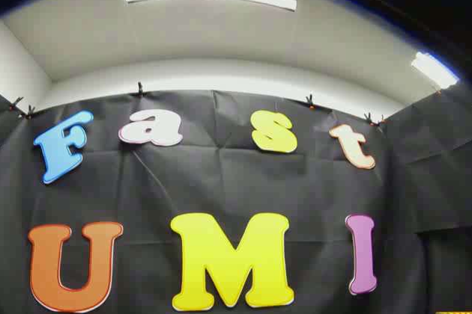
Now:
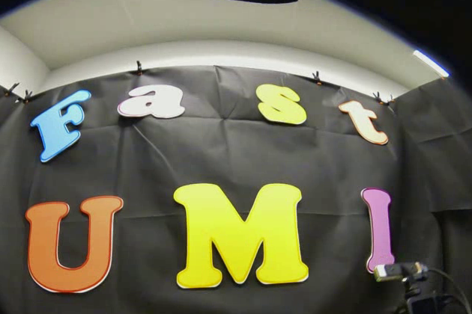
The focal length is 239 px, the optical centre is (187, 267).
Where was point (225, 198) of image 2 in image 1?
[218, 227]
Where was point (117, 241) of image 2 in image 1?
[117, 266]
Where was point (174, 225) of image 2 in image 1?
[170, 252]
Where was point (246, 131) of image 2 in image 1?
[240, 160]
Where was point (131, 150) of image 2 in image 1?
[131, 177]
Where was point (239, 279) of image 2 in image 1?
[230, 302]
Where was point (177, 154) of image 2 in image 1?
[174, 183]
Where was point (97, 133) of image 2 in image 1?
[98, 157]
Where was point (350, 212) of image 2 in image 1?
[334, 238]
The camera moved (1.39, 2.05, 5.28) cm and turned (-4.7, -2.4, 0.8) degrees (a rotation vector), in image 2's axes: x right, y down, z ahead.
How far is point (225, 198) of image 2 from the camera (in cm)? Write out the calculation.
In image 1: (218, 227)
Lens distortion: too large to triangulate
Depth by eye ≈ 60.9 cm
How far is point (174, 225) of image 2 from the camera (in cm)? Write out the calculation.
In image 1: (170, 252)
Lens distortion: too large to triangulate
Depth by eye ≈ 60.8 cm
